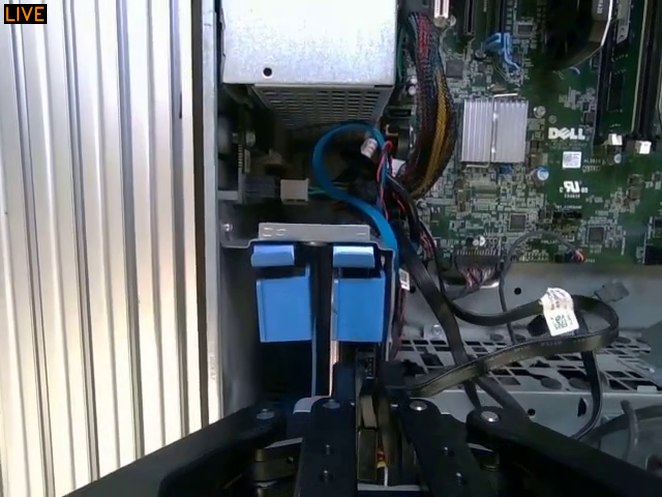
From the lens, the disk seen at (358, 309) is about 165 mm away.
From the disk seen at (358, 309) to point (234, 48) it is 108 mm.
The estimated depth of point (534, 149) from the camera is 287 mm.
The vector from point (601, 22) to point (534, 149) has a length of 88 mm.
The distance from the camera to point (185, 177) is 320 mm.
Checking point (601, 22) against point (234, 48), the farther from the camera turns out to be point (601, 22).
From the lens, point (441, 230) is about 297 mm away.
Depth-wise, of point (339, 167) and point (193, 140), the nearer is point (193, 140).
